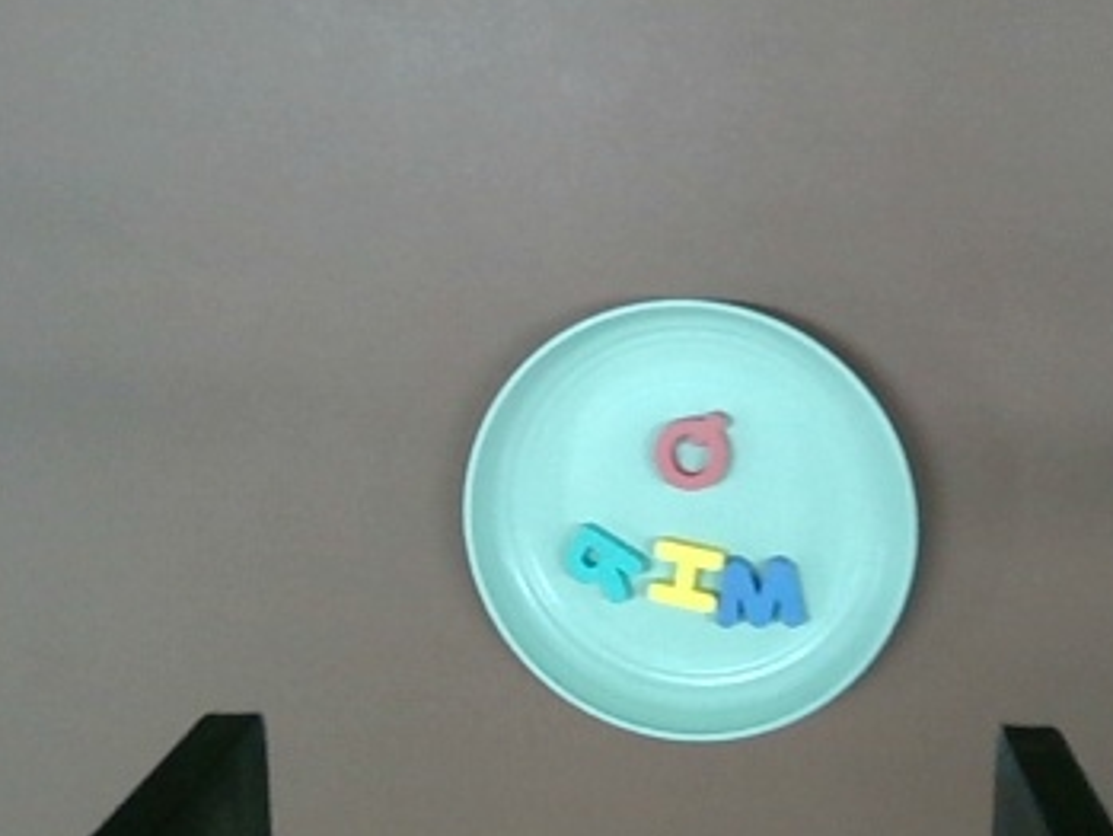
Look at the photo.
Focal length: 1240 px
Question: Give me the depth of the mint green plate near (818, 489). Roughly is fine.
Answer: 55 centimetres.

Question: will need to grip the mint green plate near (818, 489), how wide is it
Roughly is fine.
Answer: 20 centimetres.

